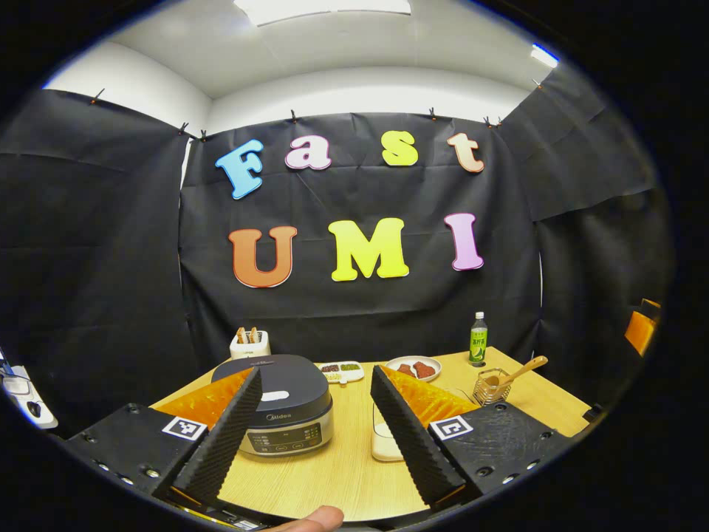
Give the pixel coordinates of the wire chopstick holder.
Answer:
(487, 391)

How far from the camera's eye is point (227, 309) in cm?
89.5

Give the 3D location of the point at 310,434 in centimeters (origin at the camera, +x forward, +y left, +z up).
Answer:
(28.6, 5.9, -31.3)

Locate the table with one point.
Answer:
[340,473]

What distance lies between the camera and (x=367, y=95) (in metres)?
1.17

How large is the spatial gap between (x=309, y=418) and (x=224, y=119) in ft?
6.19

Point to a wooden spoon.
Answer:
(524, 369)

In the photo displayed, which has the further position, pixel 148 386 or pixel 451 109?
pixel 451 109

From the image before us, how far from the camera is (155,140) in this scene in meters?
0.67

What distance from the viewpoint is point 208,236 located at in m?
0.93

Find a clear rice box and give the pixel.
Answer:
[381, 440]

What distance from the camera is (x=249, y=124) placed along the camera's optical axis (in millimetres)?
1143

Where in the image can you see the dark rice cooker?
[286,403]

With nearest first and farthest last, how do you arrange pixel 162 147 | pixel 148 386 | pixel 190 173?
pixel 148 386 → pixel 162 147 → pixel 190 173

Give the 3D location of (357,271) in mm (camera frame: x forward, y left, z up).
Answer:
(983, -15, -26)

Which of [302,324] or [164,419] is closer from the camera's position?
[164,419]

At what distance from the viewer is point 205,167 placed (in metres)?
0.97

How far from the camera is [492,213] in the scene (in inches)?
37.47

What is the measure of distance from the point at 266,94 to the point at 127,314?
185.2cm

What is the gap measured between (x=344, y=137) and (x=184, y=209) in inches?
36.10

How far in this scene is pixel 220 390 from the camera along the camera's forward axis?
0.312 feet

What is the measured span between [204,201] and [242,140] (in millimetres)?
448

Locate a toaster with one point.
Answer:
[249, 342]
